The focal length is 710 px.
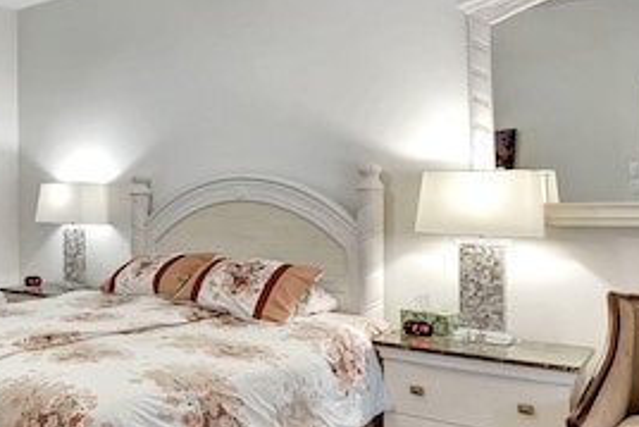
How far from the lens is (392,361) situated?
3264 millimetres

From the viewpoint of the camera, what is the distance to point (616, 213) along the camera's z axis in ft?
10.6

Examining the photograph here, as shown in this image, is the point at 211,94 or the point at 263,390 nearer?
the point at 263,390

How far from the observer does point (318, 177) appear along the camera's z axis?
13.2 feet

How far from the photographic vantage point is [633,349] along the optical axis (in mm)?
3065

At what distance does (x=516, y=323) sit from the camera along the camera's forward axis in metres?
3.48

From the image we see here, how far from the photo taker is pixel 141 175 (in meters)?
4.68

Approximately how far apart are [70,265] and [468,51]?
9.99 feet

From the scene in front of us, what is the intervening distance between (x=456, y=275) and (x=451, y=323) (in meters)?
0.32

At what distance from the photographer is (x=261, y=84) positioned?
419cm

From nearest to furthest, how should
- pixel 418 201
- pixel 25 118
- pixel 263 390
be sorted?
pixel 263 390 < pixel 418 201 < pixel 25 118

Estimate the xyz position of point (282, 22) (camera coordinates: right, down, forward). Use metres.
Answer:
(-0.24, -1.09, 4.12)

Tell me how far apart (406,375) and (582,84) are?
149 centimetres

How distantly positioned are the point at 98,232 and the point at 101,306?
1.41 m

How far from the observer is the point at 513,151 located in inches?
138

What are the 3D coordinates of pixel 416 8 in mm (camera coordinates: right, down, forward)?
(450, -1029, 3746)

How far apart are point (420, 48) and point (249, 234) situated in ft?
4.46

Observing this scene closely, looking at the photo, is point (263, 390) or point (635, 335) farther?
point (635, 335)

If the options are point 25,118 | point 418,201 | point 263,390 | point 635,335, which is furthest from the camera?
point 25,118

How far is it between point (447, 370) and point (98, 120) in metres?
2.99

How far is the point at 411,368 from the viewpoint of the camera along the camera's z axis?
3.22 m

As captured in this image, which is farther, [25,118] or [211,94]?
[25,118]

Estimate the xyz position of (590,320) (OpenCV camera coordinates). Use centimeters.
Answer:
(111, 46, 335)
